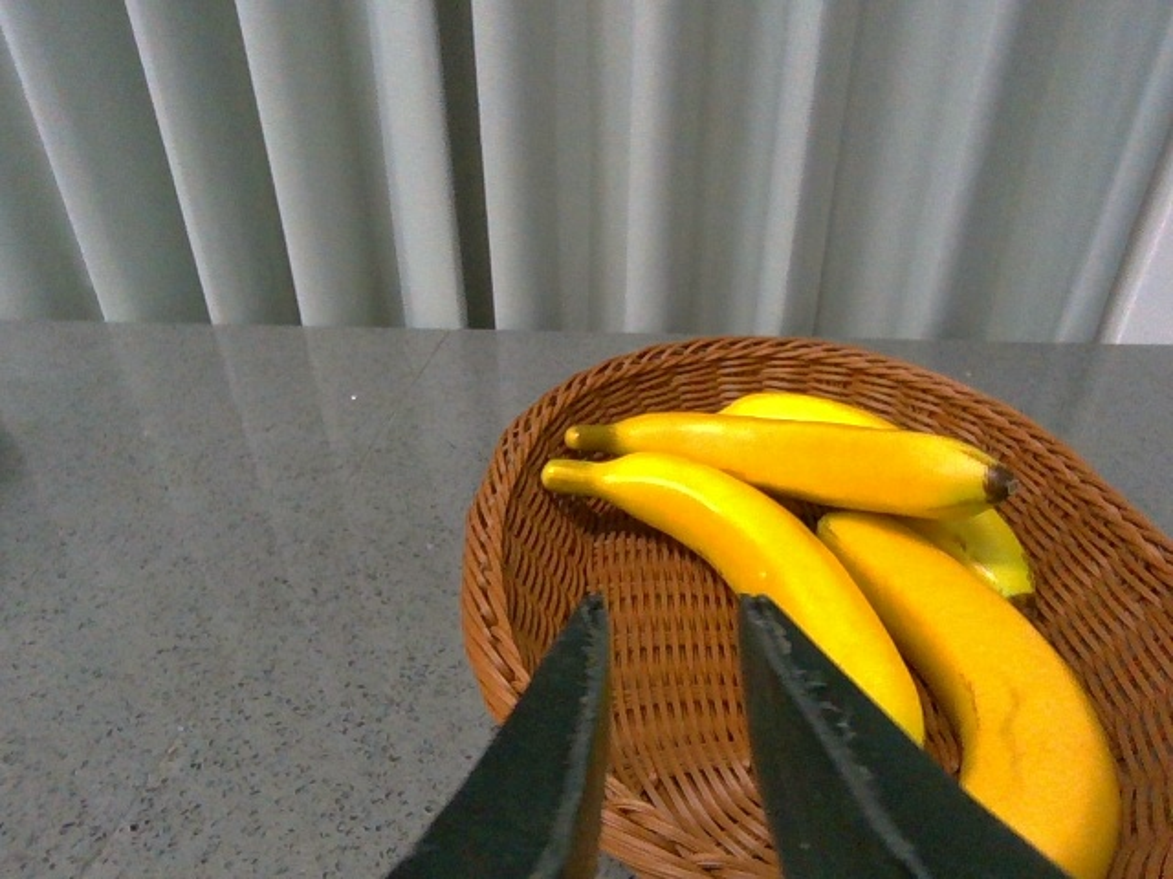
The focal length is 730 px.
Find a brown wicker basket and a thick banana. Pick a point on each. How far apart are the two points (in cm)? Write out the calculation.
Brown wicker basket: at (1122, 590), depth ≈ 26.3 cm
Thick banana: at (836, 466), depth ≈ 30.5 cm
Gap in the image plane ≈ 10.1 cm
Depth gap = 30.5 - 26.3 = 4.2 cm
Straight-line distance = √(gap in the image plane² + depth gap²) = √(10.1² + 4.2²) = 10.9 cm
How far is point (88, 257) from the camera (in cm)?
62.1
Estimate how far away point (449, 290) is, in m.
0.624
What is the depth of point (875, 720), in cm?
7.0
